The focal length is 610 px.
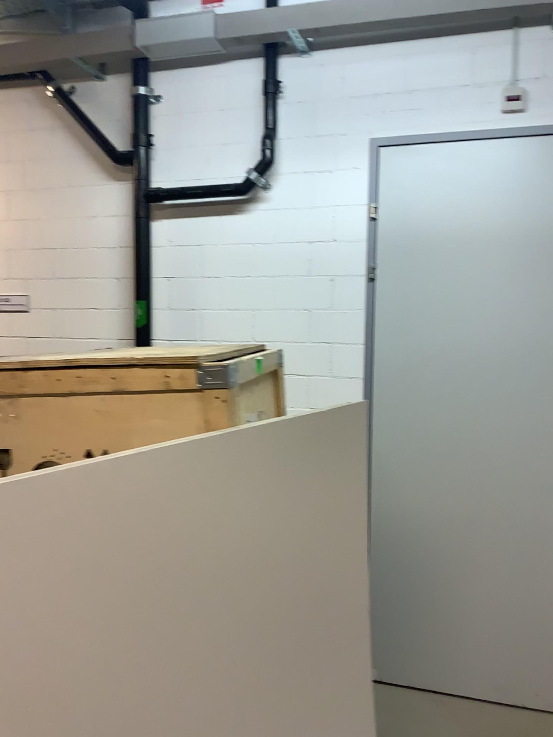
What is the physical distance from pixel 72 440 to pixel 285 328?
159 cm

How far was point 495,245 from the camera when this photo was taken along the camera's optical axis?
96.3 inches

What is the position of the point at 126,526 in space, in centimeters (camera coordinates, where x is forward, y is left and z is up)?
(93, 23, -25)

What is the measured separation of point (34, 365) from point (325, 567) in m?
0.77

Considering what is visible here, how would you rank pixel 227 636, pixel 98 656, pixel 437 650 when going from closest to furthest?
pixel 98 656 → pixel 227 636 → pixel 437 650

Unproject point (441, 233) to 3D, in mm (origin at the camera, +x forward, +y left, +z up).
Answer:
(2506, -677, 521)

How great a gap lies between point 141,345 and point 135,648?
6.68ft

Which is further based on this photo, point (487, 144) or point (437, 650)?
point (437, 650)

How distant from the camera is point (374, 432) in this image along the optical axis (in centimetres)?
262

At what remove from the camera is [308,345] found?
2713 mm

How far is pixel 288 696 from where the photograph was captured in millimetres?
1278

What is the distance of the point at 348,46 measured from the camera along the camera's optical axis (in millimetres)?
2578

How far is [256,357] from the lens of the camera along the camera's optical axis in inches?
54.9

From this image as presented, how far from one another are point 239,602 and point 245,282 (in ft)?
5.98

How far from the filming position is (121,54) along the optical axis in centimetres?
277

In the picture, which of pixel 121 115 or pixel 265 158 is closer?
pixel 265 158

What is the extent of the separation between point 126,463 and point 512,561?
81.8 inches

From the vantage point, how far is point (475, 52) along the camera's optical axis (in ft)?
8.03

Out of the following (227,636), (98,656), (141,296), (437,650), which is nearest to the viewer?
(98,656)

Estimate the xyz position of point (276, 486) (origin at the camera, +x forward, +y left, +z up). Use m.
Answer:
(1.24, 0.00, -0.26)

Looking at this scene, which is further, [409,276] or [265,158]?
[265,158]

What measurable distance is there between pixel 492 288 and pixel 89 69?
2048 millimetres

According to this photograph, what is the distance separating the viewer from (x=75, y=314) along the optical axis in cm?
303
